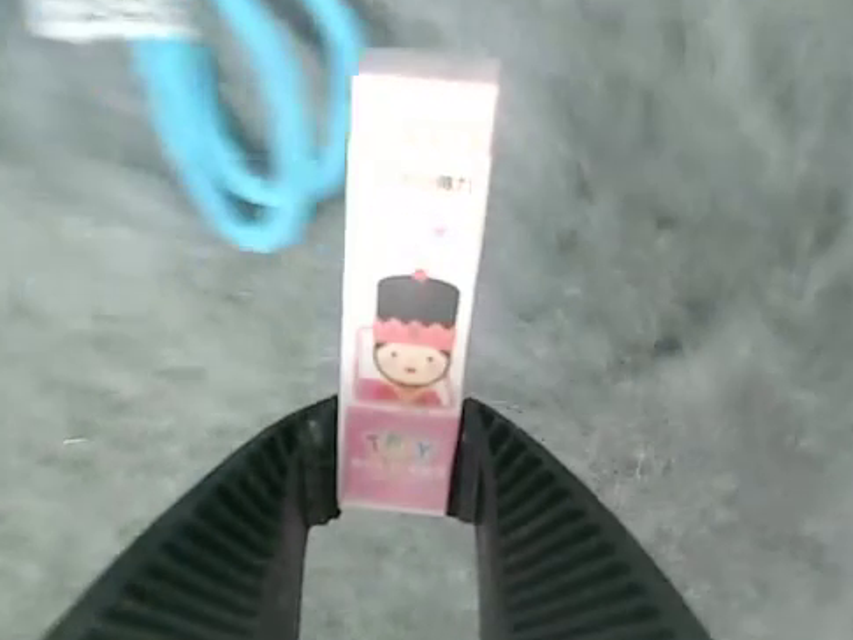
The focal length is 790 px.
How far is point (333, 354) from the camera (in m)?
0.21
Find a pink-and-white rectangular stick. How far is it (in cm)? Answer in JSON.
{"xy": [415, 229], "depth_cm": 11.0}
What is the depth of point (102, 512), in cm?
21.5
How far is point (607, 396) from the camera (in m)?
0.21
